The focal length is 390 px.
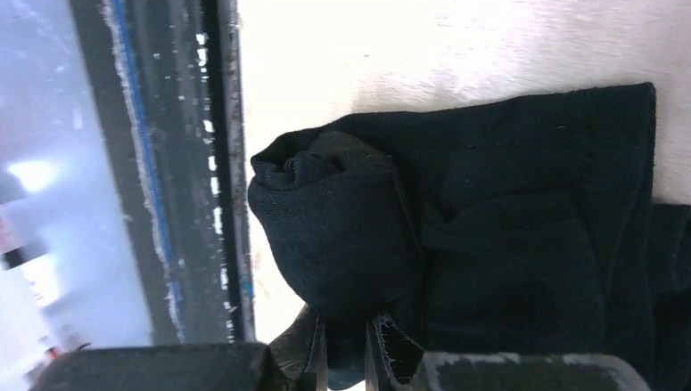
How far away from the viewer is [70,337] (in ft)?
2.230

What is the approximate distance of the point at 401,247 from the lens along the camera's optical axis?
116 millimetres

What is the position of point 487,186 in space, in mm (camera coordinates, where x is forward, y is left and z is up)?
(111, -41, 3)

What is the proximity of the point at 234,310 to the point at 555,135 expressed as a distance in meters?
0.228

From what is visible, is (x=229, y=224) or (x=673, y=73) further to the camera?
(x=229, y=224)

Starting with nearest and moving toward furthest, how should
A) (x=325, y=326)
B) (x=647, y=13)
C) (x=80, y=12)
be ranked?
(x=647, y=13) → (x=325, y=326) → (x=80, y=12)

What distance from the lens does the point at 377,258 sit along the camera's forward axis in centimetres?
11.4

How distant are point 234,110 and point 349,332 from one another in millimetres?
114

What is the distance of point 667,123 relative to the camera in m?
0.086

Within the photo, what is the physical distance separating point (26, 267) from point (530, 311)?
81.2 cm

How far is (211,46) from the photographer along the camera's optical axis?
0.559 ft

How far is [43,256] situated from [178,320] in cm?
36.4

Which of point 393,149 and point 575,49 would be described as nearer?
point 575,49

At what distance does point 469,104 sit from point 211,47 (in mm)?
117

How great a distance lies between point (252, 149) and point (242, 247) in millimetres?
68

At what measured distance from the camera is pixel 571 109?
0.094m

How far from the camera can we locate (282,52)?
0.489 ft

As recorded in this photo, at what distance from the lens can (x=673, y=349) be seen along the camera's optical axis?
3.76 inches

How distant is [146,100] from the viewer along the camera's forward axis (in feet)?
0.699

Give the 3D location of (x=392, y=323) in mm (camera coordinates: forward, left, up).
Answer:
(104, -13, -35)

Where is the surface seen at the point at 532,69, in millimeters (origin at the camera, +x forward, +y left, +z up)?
(99, -48, 33)

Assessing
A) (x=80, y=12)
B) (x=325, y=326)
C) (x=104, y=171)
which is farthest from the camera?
(x=104, y=171)

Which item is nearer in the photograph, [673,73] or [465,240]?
[673,73]
